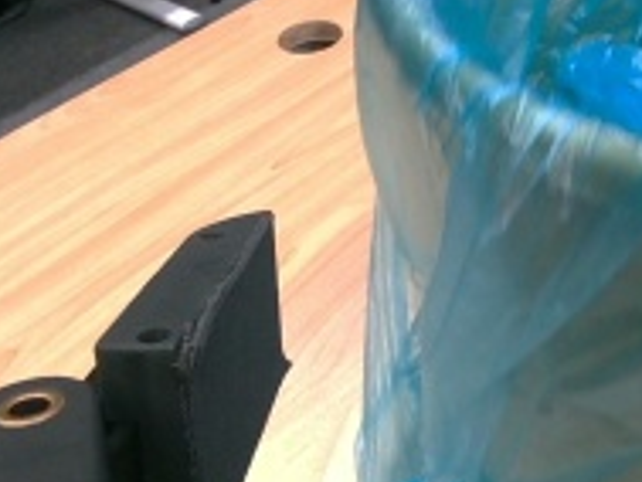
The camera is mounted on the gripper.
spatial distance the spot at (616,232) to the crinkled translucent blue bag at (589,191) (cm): 0.9
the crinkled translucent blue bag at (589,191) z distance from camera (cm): 11.9
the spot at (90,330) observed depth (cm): 38.9
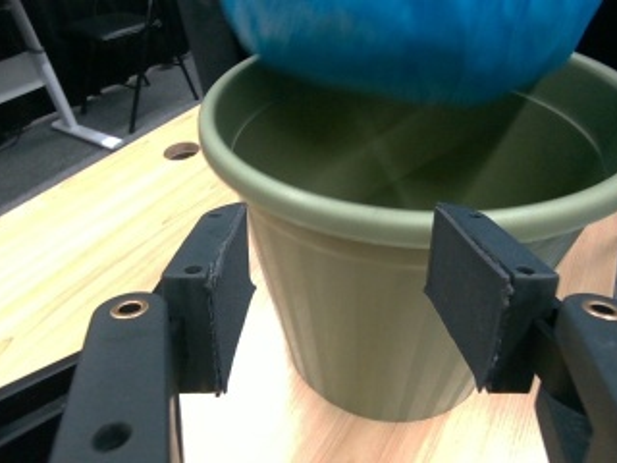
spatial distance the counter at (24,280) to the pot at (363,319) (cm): 36.6
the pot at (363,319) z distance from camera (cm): 19.9
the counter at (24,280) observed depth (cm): 40.4
